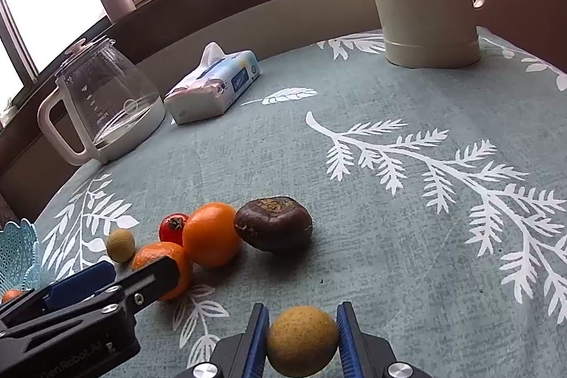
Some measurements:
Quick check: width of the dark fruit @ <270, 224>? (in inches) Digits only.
1.7
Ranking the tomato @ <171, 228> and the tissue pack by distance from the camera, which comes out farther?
tissue pack
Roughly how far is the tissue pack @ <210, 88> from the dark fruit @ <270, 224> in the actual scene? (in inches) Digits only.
10.8
